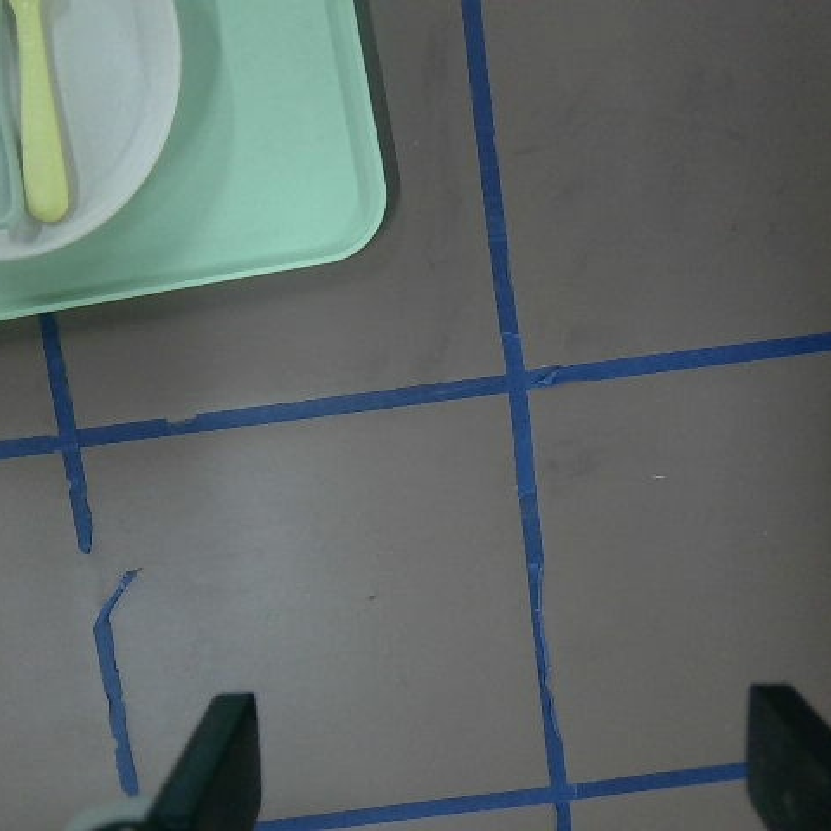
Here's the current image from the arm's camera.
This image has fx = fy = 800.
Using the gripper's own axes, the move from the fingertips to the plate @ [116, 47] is 17.7 centimeters left, 21.9 centimeters up and 26.8 centimeters forward.
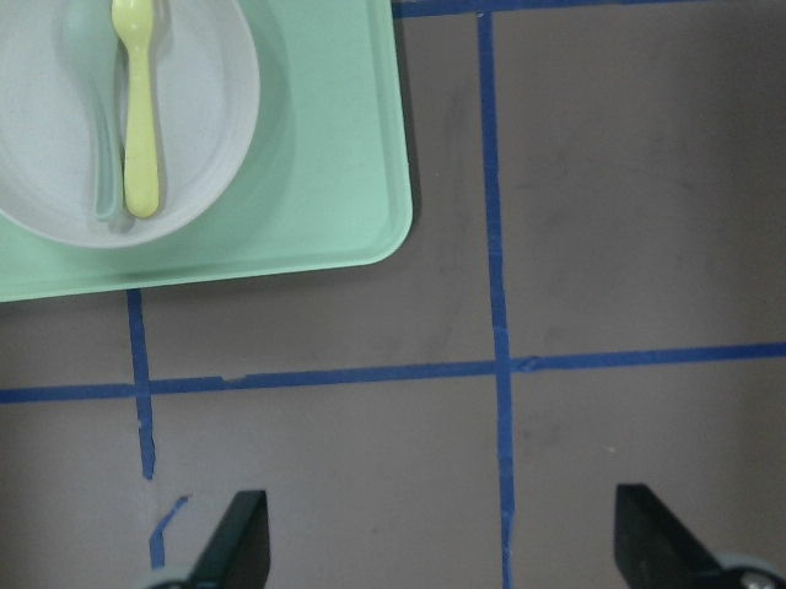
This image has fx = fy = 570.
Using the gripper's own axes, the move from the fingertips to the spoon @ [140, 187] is 17.6 centimeters left, 10.6 centimeters up and 21.1 centimeters forward.
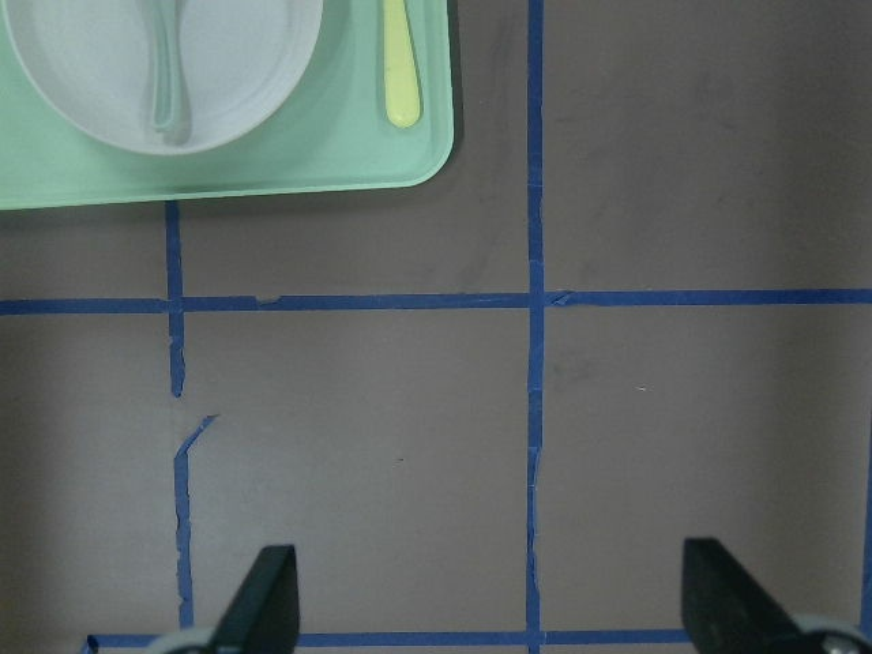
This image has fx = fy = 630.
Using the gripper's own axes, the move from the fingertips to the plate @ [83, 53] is 24.5 centimeters left, 20.9 centimeters up and 26.9 centimeters forward.
